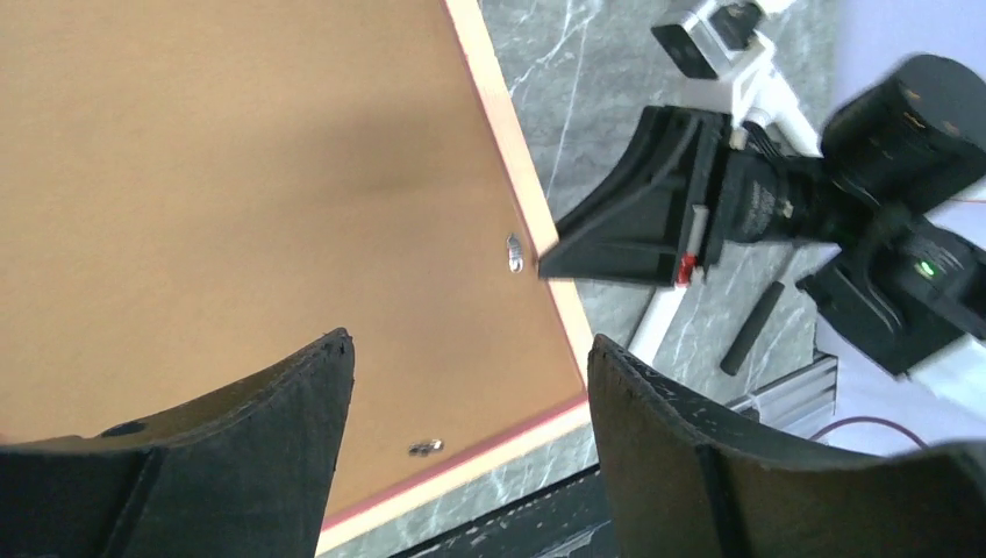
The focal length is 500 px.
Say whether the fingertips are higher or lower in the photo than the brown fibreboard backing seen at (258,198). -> lower
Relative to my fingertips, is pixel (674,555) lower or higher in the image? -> lower
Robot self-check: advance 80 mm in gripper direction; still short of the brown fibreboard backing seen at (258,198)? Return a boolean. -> true
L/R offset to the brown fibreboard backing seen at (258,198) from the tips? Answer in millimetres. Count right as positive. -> -120
